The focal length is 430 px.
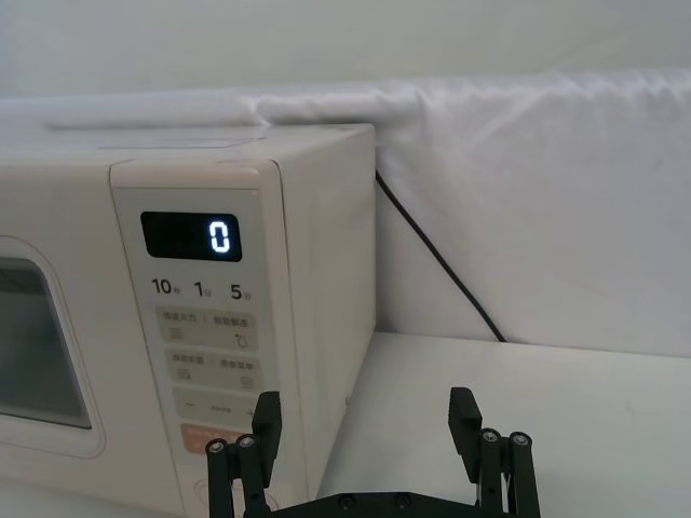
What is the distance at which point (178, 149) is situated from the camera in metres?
0.247

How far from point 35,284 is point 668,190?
529mm

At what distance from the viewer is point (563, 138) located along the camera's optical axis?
41.2 centimetres

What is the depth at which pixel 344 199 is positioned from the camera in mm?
335

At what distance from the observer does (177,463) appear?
26.9 centimetres

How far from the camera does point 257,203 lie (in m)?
0.191

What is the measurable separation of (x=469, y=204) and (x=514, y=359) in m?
0.185

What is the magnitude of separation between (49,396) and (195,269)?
6.70 inches

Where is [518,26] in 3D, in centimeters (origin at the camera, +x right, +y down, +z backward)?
(19.9, -26.9, -48.2)

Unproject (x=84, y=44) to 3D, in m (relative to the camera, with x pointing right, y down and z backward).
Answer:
(-0.380, -0.317, -0.615)

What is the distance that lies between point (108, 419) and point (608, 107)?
0.483 meters

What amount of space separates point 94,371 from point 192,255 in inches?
4.58

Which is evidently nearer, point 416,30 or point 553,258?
point 553,258

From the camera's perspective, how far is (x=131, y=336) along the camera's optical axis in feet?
0.784

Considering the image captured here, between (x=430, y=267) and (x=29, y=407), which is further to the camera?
(x=430, y=267)

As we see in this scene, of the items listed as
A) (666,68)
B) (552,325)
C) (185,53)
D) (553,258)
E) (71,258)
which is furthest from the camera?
(185,53)

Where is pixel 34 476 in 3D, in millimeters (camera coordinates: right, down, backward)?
(-232, 161, -315)

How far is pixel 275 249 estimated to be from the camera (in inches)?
8.06

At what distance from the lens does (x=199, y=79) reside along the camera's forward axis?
0.592m

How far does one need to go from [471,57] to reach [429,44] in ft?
0.173

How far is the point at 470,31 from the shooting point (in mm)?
496

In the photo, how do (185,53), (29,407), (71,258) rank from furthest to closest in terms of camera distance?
(185,53) > (29,407) > (71,258)
